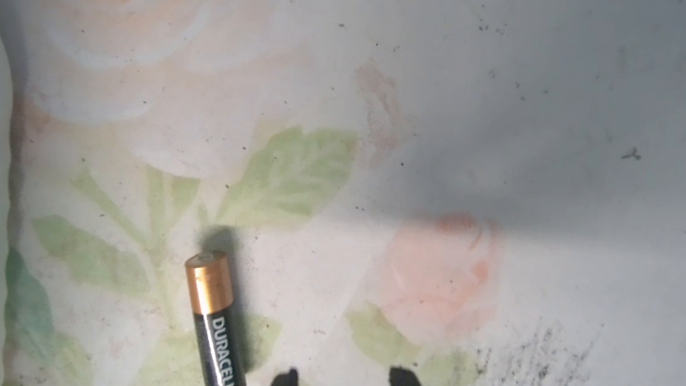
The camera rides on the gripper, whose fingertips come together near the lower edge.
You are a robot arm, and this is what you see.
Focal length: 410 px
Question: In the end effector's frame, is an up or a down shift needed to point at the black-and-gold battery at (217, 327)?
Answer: down

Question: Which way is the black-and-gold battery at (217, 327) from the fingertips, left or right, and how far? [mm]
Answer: left 39

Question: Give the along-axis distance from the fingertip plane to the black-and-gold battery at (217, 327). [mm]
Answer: 35

